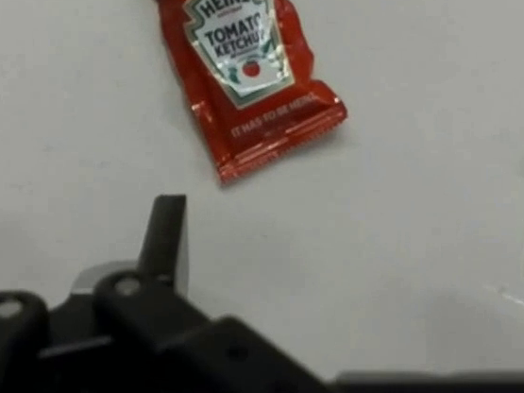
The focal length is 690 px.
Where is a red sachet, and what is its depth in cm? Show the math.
Location: (264, 109)
Edges: (174, 63), (296, 12)
Size in pixels = √((296 - 174)² + (63 - 12)²) = 132 px
Actual size ≈ 3.6 cm
Depth = focal length · actual size / size in pixels = 690 · 3.6 / 132 = 18.8 cm
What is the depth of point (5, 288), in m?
0.183
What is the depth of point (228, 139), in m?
0.187
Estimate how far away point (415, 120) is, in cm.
20.0
